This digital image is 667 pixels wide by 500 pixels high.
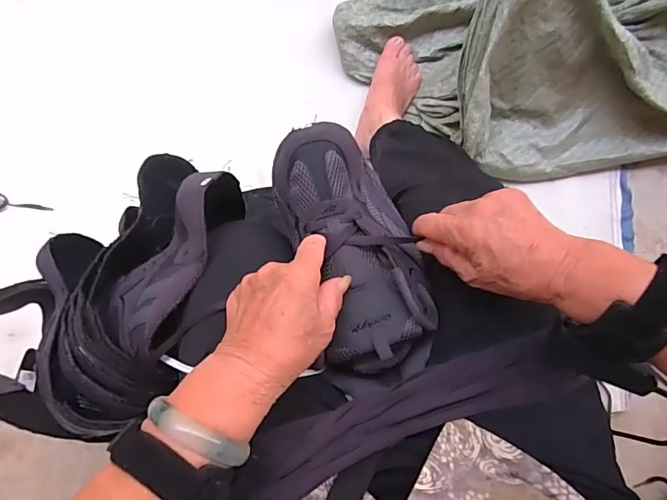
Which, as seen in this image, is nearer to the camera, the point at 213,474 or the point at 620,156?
the point at 213,474

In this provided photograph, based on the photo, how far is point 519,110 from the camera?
733 millimetres

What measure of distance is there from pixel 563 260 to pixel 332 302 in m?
0.163

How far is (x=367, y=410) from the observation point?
0.360 m

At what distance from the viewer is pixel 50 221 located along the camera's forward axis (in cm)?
83.6

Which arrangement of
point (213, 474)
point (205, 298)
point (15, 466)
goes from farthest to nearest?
point (15, 466)
point (205, 298)
point (213, 474)

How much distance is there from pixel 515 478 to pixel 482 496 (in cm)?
4.5

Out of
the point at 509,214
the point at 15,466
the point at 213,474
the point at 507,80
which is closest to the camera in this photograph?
the point at 213,474

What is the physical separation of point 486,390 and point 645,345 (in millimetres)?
128

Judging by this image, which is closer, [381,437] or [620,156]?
[381,437]

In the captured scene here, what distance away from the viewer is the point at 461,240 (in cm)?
31.6

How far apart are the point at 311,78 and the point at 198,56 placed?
0.677 feet

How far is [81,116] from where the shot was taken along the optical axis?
823 mm

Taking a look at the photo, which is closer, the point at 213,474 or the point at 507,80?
the point at 213,474

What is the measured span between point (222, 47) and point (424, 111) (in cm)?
38.2

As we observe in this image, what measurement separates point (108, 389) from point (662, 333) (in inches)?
19.30

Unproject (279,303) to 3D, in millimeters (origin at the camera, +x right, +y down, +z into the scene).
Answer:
(-35, 35, 299)

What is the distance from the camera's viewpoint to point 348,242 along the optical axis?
1.231ft

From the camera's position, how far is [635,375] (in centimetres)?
30.7

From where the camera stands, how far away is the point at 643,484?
72.9 centimetres

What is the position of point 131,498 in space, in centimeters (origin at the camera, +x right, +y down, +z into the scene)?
(-10.6, 13.1, 24.3)

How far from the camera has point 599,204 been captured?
0.764 metres

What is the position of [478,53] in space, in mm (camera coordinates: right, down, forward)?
(207, -282, 640)
